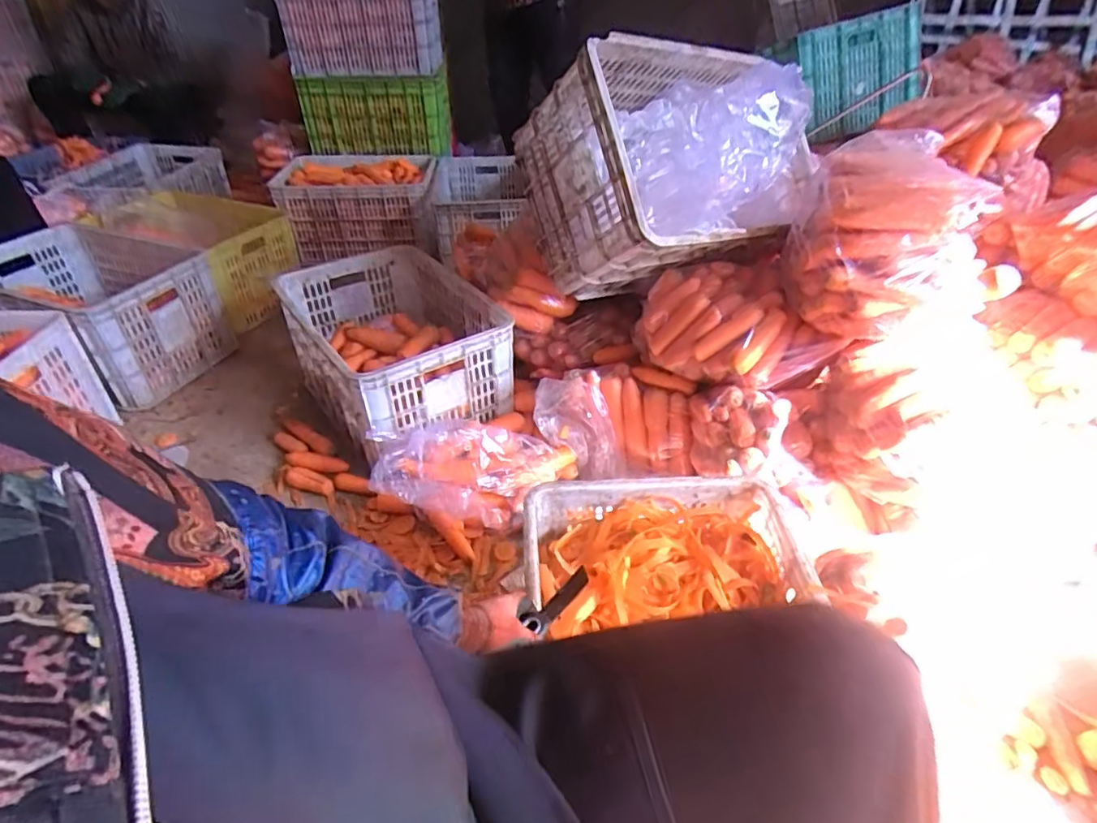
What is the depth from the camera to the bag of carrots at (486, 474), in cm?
112.5
